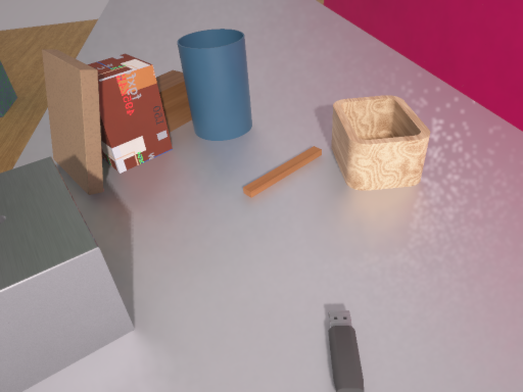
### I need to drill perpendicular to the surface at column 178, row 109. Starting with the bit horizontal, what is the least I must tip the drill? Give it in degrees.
About 0 deg

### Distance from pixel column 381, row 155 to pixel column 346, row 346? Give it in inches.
About 6.2 inches

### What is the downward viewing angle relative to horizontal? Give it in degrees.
About 37 deg

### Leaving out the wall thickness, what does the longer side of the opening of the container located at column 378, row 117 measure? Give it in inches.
About 2.8 inches

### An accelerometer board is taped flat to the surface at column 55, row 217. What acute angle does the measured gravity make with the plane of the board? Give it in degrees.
About 90 deg

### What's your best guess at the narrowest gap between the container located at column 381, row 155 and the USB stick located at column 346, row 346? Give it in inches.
About 5.0 inches

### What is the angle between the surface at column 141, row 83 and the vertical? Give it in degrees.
About 0 deg

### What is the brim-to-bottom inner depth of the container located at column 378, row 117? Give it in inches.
About 1.5 inches

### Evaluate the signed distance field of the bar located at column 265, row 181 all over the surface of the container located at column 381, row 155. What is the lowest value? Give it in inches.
About 0.5 inches

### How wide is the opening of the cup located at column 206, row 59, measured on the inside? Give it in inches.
About 2.5 inches

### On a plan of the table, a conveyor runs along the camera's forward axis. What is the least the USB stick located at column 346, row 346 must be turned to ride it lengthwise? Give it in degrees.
About 5 deg

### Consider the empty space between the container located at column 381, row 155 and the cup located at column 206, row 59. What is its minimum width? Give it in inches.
About 3.6 inches

